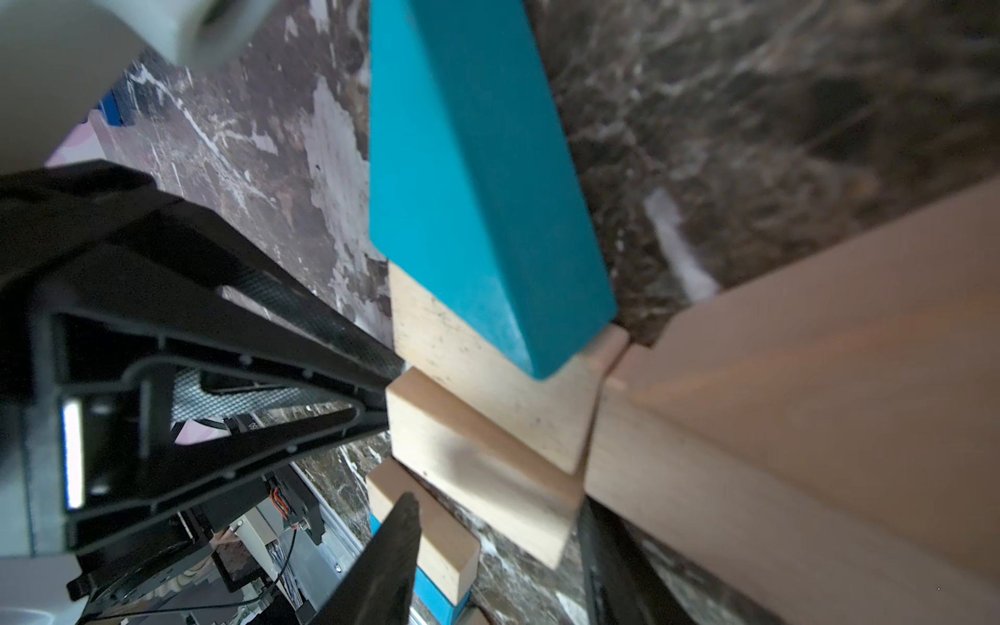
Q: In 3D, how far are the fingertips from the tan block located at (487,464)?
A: Approximately 17 millimeters.
